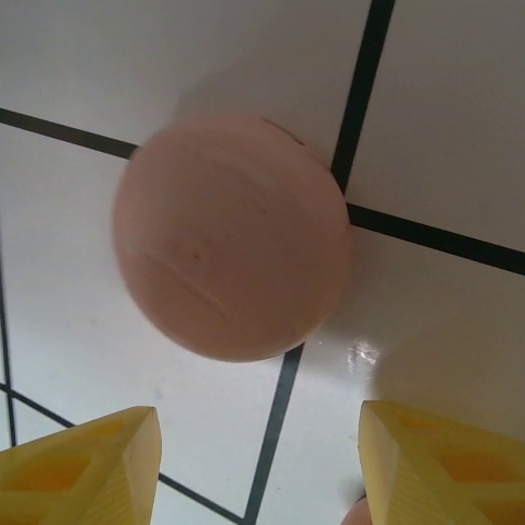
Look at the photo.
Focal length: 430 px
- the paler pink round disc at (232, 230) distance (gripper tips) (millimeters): 45
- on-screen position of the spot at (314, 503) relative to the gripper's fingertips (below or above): below
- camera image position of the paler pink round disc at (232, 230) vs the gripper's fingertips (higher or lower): higher
